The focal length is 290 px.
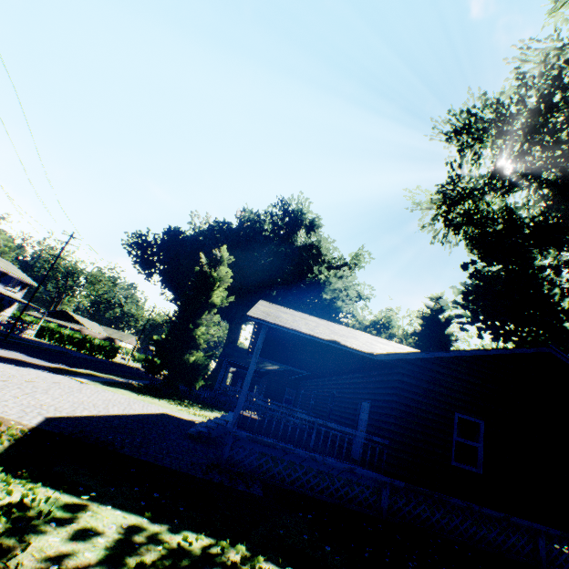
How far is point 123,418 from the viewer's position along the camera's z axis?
1104 cm

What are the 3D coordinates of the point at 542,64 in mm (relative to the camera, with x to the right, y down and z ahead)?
(15657, -13389, 17737)

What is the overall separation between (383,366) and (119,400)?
500 inches

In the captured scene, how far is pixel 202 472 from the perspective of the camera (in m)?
7.67

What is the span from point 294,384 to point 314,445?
1899 cm

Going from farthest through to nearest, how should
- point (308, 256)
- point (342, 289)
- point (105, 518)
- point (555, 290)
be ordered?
1. point (308, 256)
2. point (342, 289)
3. point (555, 290)
4. point (105, 518)

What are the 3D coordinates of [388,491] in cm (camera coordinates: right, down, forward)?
(316, 626, 887)

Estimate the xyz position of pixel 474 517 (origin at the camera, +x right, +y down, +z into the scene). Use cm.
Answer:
(583, 714, 899)

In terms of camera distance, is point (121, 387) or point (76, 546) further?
point (121, 387)

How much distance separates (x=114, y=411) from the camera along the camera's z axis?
38.2 feet

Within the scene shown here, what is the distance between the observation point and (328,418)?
16.9 meters

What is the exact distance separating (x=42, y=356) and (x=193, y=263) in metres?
26.5

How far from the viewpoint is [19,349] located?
23.4 meters

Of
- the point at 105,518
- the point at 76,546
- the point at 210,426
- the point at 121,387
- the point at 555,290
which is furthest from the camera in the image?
the point at 121,387

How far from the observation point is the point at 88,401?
1202cm

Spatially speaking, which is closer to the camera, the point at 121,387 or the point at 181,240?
the point at 121,387

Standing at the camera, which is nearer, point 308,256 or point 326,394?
point 326,394

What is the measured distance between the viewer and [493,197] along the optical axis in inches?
682

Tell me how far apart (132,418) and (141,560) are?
30.3 ft

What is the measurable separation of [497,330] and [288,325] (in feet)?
41.0

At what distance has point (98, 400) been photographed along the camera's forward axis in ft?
42.0

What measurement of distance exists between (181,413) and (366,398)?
34.7ft

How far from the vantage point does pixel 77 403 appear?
11038 mm
